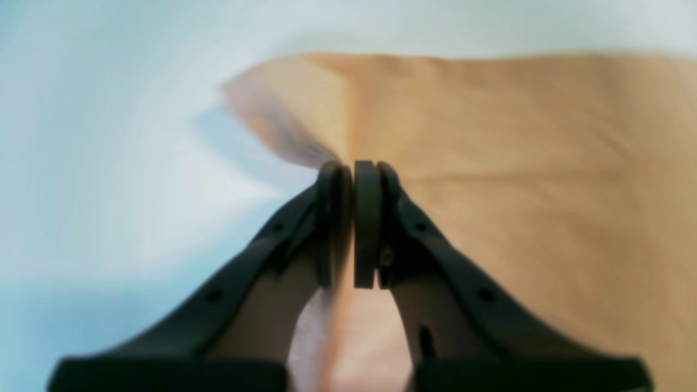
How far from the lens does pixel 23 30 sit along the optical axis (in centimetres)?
20.0

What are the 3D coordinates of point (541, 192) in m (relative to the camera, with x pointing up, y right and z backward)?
(0.003, 0.098, -0.155)

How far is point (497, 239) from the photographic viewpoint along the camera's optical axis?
0.152 meters

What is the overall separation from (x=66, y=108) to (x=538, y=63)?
29.0 centimetres

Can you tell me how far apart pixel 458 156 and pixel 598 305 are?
0.319 feet

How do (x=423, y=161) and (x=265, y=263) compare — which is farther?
(x=423, y=161)

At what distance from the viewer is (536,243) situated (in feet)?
0.490

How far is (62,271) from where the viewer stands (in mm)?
151

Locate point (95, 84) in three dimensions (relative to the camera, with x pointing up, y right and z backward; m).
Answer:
(0.073, -0.164, -0.185)

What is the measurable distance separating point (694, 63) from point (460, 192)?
0.165m

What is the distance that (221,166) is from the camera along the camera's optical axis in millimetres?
165

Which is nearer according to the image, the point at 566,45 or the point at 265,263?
the point at 265,263

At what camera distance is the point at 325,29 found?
0.620 ft

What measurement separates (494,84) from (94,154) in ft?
0.781

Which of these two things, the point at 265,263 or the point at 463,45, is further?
the point at 463,45

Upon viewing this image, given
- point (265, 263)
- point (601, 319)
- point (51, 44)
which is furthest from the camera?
point (51, 44)

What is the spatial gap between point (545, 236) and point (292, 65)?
171 millimetres

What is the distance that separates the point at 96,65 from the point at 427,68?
0.212 meters

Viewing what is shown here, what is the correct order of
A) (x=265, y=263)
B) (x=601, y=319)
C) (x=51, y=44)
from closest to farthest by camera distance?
(x=265, y=263)
(x=601, y=319)
(x=51, y=44)

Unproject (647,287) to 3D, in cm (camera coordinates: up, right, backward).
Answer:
(-4.2, 14.0, -13.9)

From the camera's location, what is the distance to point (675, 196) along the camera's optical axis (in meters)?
0.149

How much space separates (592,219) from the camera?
149 millimetres

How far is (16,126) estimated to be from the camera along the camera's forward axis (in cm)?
17.8
